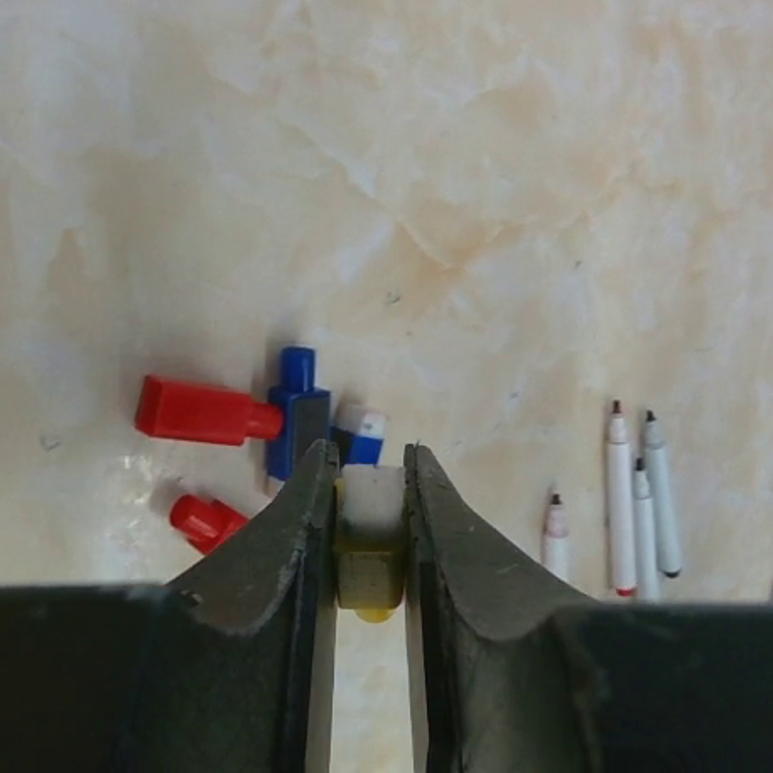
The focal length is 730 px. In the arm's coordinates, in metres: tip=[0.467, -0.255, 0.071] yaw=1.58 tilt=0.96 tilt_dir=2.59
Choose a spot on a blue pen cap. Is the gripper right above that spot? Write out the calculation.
Blue pen cap: at (297, 358)
Where the gripper would land: (271, 431)
Error right in the image: about 0.009 m
Error up in the image: about 0.018 m
Image right, in the arm's axes = (cos(yaw), sin(yaw)) = (cos(1.58), sin(1.58)) = (-0.009, 1.000)
Image up, in the arm's axes = (-sin(yaw), cos(yaw)) = (-1.000, -0.009)
Move = error right * image right + error up * image up = 0.009 * (-0.009, 1.000) + 0.018 * (-1.000, -0.009) = (-0.018, 0.009) m
Target = tip + move = (0.467, -0.255) + (-0.018, 0.009) = (0.449, -0.246) m
Distance to move = sqrt((-0.018)^2 + 0.009^2) = 0.02012 m
Lined up (within 0.02 m)? 0.02012 >= 0.02, so no
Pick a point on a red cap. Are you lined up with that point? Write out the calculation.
Red cap: at (188, 410)
Where the gripper would land: (271, 431)
Error right in the image: about -0.022 m
Error up in the image: about 0.007 m
Image right, in the arm's axes = (cos(yaw), sin(yaw)) = (cos(1.58), sin(1.58)) = (-0.009, 1.000)
Image up, in the arm's axes = (-sin(yaw), cos(yaw)) = (-1.000, -0.009)
Move = error right * image right + error up * image up = -0.022 * (-0.009, 1.000) + 0.007 * (-1.000, -0.009) = (-0.007, -0.022) m
Target = tip + move = (0.467, -0.255) + (-0.007, -0.022) = (0.460, -0.277) m
Distance to move = sqrt((-0.007)^2 + (-0.022)^2) = 0.023 m
Lined up (within 0.02 m)? 0.023 >= 0.02, so no
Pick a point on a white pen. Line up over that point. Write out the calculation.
White pen: at (655, 448)
Where the gripper would land: (271, 431)
Error right in the image: about 0.190 m
Error up in the image: about -0.030 m
Image right, in the arm's axes = (cos(yaw), sin(yaw)) = (cos(1.58), sin(1.58)) = (-0.009, 1.000)
Image up, in the arm's axes = (-sin(yaw), cos(yaw)) = (-1.000, -0.009)
Move = error right * image right + error up * image up = 0.190 * (-0.009, 1.000) + (-0.030) * (-1.000, -0.009) = (0.028, 0.190) m
Target = tip + move = (0.467, -0.255) + (0.028, 0.190) = (0.495, -0.065) m
Distance to move = sqrt(0.028^2 + 0.190^2) = 0.192 m
Lined up already (within 0.02 m)? 0.192 >= 0.02, so no
